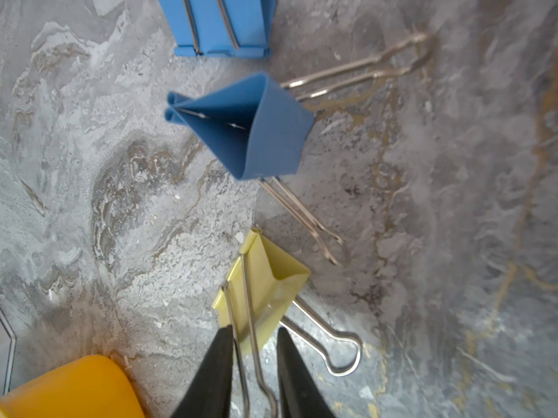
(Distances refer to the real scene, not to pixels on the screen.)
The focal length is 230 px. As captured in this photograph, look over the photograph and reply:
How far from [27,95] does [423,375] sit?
0.327m

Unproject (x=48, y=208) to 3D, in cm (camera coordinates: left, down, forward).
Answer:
(21.1, 0.0, 19.3)

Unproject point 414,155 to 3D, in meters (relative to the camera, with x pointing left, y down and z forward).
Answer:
(-0.048, -0.018, 0.090)

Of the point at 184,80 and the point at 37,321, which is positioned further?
the point at 37,321

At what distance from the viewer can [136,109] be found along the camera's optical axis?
137 millimetres

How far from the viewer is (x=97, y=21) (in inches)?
5.45

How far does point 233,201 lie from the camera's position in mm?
121

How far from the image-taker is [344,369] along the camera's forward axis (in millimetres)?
112

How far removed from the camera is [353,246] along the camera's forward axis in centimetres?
10.3

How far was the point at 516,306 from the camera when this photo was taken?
8.7 cm

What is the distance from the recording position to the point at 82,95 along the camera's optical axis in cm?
15.4

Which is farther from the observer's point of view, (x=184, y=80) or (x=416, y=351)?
(x=184, y=80)

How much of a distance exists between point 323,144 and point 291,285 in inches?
2.32

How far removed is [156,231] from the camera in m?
0.145

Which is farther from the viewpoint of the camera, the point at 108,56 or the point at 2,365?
the point at 2,365

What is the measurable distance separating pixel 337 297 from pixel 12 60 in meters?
0.318

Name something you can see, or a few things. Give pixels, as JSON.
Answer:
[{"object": "pale yellow wire-handled clip", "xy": [270, 289]}]

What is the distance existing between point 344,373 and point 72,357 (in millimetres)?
266
